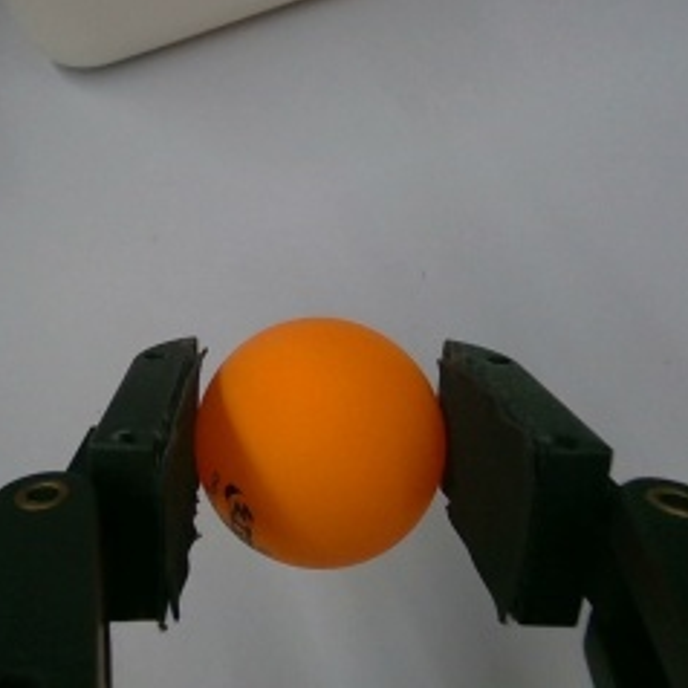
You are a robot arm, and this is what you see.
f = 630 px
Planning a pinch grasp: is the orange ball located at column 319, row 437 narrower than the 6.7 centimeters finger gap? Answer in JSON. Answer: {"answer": true}
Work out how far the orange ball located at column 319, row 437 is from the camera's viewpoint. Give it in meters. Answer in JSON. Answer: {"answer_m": 0.073}
